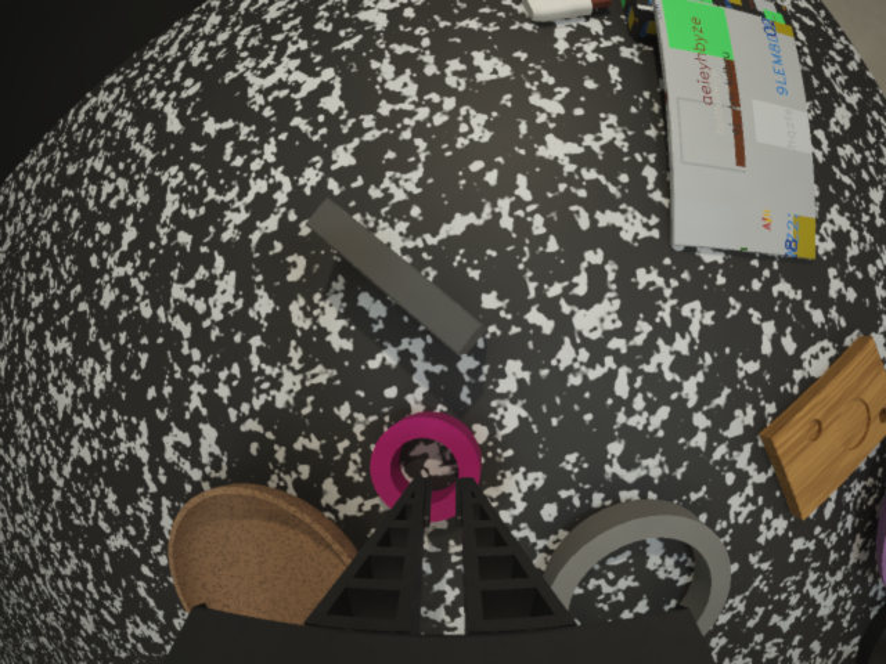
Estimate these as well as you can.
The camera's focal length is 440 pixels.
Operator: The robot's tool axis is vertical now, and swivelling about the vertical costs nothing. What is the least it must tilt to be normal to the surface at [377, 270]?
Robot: 0 deg
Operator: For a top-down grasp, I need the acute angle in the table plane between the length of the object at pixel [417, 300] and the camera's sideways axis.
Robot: 40 deg
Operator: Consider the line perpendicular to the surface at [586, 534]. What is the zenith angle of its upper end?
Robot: 89 deg
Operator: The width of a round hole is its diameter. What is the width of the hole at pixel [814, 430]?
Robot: 12 mm
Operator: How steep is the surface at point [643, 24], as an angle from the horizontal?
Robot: 90 deg
